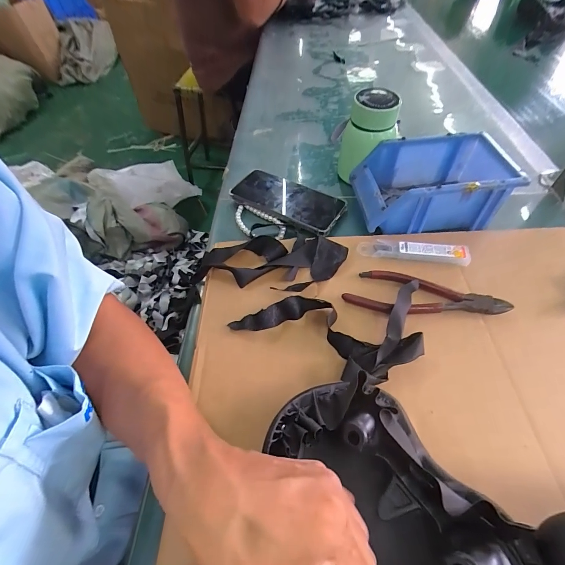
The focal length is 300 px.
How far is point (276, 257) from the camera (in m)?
0.36
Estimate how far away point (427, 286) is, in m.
0.33
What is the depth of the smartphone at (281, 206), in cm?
44.2
